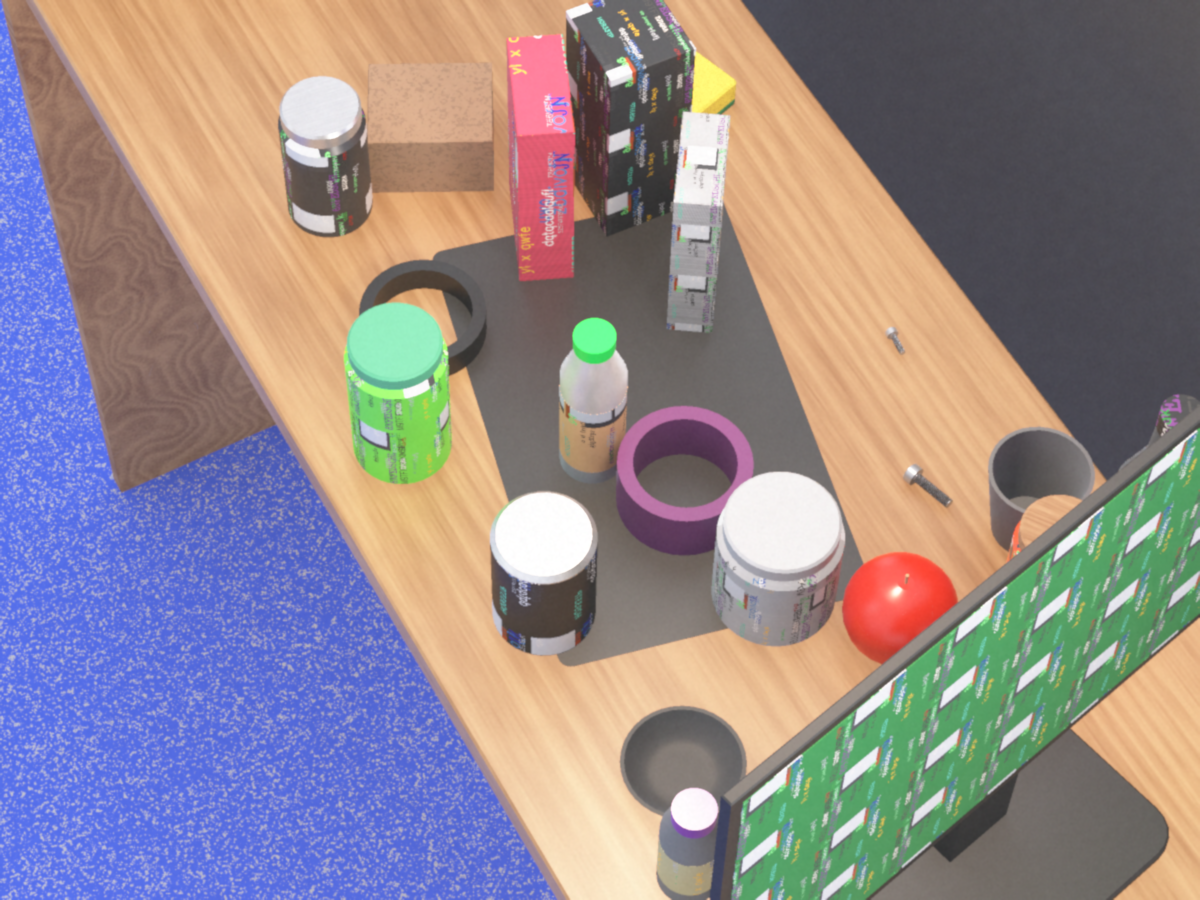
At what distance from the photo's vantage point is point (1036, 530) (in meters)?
1.978

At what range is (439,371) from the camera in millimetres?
2069

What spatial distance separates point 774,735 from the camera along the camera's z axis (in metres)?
2.053

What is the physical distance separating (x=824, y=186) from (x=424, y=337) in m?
0.413

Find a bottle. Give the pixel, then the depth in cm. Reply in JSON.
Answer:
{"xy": [687, 846], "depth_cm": 191.7}

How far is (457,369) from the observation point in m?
2.212

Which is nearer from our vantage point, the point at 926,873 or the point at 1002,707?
the point at 1002,707

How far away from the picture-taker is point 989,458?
2090 mm

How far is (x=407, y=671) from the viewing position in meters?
3.019

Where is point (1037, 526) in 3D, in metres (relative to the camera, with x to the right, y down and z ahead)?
(0.295, 0.052, 1.980)

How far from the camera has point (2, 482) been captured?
10.287 feet

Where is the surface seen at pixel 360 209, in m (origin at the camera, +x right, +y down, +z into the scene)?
(-0.185, -0.186, 2.264)

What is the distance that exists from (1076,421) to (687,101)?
0.698 m

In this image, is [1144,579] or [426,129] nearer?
[1144,579]

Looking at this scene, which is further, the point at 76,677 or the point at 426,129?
the point at 76,677

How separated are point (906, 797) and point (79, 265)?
51.00 inches

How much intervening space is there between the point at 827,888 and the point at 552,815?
0.297 m

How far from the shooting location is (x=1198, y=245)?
7.824ft
